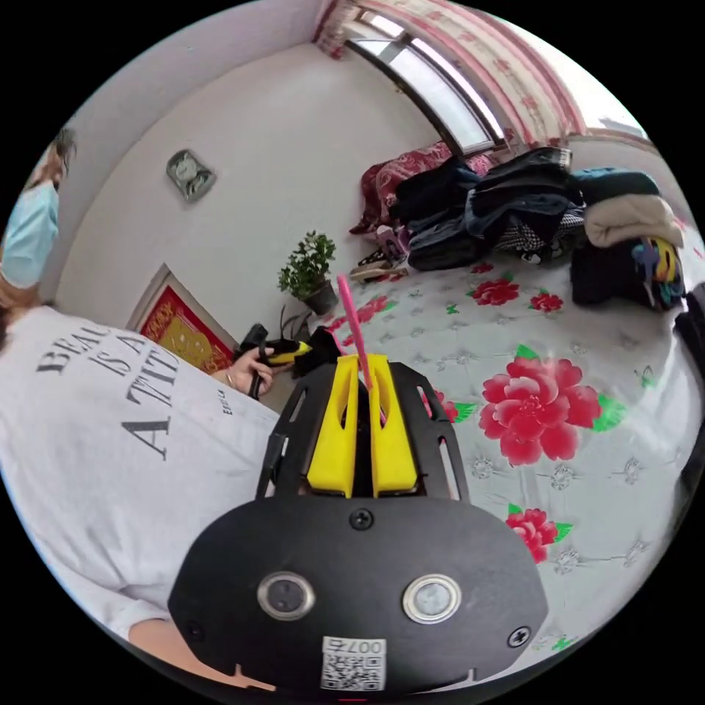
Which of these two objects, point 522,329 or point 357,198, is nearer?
point 522,329

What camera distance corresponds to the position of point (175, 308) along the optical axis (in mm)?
1366

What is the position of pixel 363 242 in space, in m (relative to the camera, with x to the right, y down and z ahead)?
(0.068, -0.885, 1.413)

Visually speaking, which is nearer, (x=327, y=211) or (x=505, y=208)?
(x=505, y=208)

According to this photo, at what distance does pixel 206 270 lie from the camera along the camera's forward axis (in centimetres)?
122.2

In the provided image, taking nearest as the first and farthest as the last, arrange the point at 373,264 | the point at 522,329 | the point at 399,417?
the point at 399,417 → the point at 522,329 → the point at 373,264

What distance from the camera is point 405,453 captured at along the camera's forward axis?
0.07 m

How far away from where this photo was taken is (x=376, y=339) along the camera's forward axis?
649 millimetres

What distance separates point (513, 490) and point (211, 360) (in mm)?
2063

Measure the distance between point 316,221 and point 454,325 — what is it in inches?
52.62

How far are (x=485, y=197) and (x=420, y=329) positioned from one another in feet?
1.30

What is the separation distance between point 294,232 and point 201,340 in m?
1.21

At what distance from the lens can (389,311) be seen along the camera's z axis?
2.432 feet

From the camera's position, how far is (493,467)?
0.22 m

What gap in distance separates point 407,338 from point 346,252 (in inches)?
45.56

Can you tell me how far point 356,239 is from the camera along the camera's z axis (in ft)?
4.58

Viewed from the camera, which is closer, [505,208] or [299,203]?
[505,208]

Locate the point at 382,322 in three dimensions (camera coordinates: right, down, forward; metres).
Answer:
(0.101, -0.133, 0.711)

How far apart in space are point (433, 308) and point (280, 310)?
1.20 metres

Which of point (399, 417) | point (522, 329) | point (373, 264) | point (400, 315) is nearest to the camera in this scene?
point (399, 417)

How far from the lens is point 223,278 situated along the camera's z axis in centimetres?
128.2

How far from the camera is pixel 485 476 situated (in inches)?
8.59

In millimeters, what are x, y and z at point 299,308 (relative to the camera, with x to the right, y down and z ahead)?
(-411, -383, 1481)
